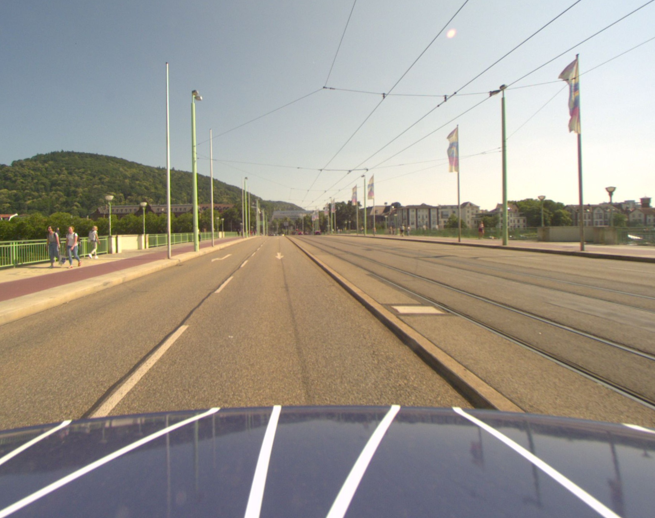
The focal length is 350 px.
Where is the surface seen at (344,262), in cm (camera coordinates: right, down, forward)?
(57, 13, 1548)

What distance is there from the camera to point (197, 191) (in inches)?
875

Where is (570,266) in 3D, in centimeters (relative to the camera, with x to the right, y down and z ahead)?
(901, 21, 1489)

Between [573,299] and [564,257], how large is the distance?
41.2 ft

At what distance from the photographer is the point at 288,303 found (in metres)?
7.80

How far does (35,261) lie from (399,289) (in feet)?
47.4

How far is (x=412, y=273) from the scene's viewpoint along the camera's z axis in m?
12.0

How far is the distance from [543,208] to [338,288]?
25.1m

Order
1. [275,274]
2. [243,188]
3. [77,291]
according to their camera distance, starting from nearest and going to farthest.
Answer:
[77,291], [275,274], [243,188]

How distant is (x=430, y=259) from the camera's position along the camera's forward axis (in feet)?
55.9

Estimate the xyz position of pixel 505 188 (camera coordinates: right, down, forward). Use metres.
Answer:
(11.64, -4.82, 25.24)

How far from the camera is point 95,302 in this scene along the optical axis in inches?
314

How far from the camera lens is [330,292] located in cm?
905

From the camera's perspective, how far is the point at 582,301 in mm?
7915

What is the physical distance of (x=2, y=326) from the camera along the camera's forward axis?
5508mm

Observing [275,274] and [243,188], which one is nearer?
[275,274]

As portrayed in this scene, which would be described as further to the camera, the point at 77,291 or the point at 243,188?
the point at 243,188

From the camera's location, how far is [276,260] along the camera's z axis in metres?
17.6

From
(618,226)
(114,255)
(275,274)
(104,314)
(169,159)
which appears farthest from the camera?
(618,226)

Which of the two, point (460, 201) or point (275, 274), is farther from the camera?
point (460, 201)

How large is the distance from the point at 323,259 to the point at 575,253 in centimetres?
1266

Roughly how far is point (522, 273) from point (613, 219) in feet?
53.2

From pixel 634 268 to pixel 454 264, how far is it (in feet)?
20.2
